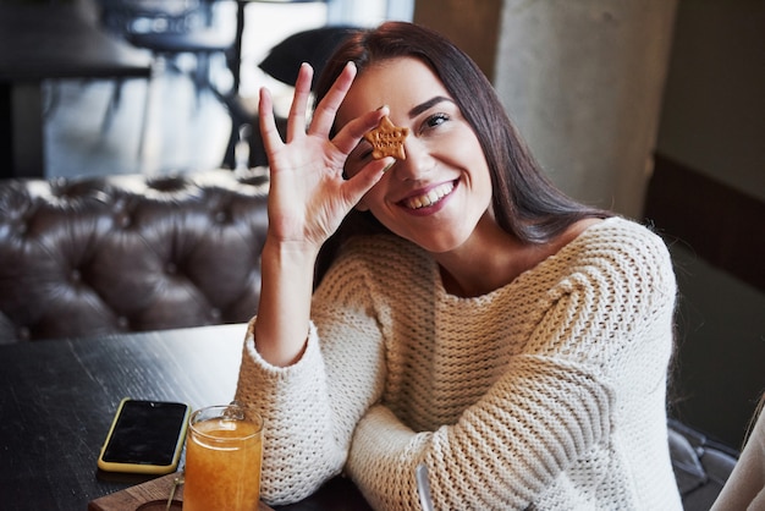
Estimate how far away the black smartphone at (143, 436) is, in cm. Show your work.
Opposite edges: (98, 468), (188, 406)
Actual size parallel to the image plane ≈ 14.8 cm
Apparent size = √((188 - 98)² + (468 - 406)²) = 109 px
Focal length ≈ 1090 px
Distance = focal length × actual size / apparent size = 1090 × 14.8 / 109 = 148.0 cm
